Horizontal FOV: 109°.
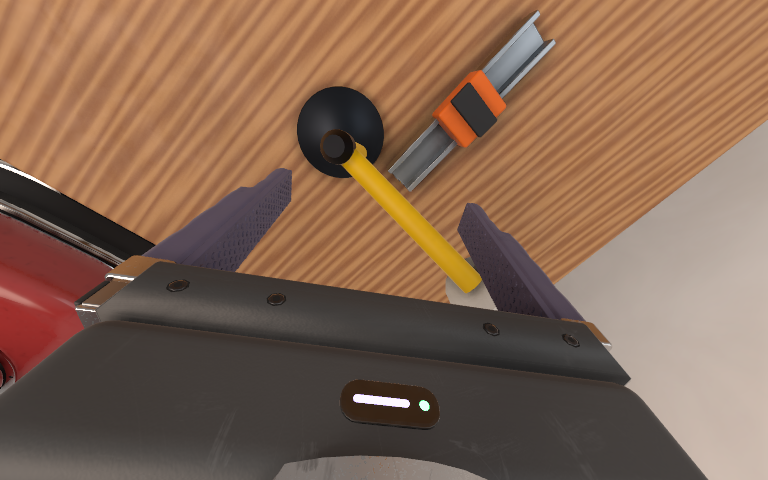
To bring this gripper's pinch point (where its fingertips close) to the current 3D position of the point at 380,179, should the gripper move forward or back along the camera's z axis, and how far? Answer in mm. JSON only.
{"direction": "forward", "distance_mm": 53}

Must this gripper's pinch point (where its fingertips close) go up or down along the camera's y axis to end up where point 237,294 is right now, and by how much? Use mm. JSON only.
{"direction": "down", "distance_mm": 43}

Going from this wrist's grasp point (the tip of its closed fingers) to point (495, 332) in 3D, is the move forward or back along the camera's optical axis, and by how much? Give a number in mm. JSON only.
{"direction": "back", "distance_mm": 131}

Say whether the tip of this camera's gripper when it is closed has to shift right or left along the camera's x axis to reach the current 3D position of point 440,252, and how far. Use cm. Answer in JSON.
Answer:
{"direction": "right", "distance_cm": 5.5}

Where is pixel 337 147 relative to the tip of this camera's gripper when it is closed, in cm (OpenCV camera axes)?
(-3.8, -5.5, 4.2)

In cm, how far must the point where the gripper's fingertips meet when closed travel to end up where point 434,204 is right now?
26.5

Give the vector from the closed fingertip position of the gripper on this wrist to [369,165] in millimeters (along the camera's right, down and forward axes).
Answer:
(-10, -42, 56)

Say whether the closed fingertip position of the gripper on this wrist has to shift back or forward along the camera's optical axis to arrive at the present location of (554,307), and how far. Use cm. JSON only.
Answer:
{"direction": "back", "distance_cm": 9.7}

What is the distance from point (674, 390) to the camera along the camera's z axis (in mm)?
597

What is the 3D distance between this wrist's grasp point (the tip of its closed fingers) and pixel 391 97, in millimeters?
238

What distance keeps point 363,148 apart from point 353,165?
9.8 centimetres

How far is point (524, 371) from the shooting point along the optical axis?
0.221 ft

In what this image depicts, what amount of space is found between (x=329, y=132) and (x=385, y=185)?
70 millimetres

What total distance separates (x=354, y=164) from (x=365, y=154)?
0.348ft

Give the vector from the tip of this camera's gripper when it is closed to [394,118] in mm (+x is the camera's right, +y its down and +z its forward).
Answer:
(18, -143, 182)

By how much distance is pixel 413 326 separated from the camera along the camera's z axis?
0.072 metres

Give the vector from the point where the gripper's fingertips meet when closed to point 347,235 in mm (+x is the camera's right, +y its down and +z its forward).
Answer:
(-57, 21, 252)

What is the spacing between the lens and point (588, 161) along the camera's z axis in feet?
1.498

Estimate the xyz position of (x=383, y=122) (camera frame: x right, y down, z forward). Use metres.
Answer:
(-0.001, -0.166, 0.389)

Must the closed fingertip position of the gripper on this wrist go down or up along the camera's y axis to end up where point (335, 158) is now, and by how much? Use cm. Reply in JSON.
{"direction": "up", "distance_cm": 4.6}
